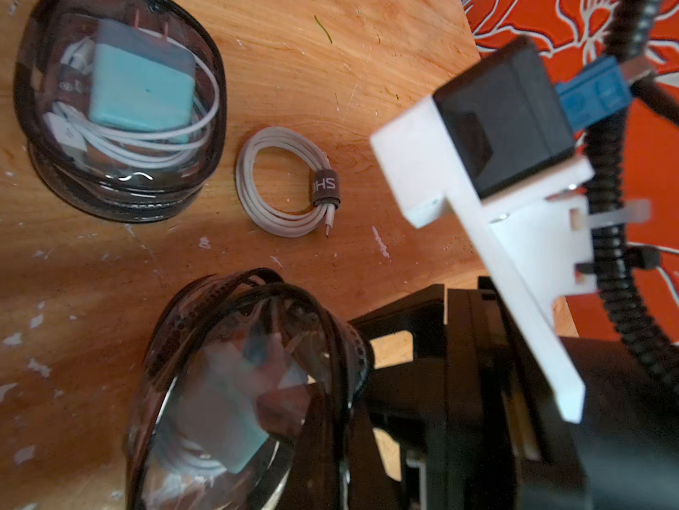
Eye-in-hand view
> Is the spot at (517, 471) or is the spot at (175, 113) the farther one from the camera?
The spot at (175, 113).
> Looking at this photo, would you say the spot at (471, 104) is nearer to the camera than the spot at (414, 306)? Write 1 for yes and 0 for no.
1
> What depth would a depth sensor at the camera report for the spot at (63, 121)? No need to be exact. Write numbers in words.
Thirteen centimetres.
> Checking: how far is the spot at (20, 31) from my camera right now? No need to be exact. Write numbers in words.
Fourteen centimetres.
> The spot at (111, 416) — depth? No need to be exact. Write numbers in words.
Thirteen centimetres.
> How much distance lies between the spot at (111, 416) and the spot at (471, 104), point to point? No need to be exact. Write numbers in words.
Seventeen centimetres.
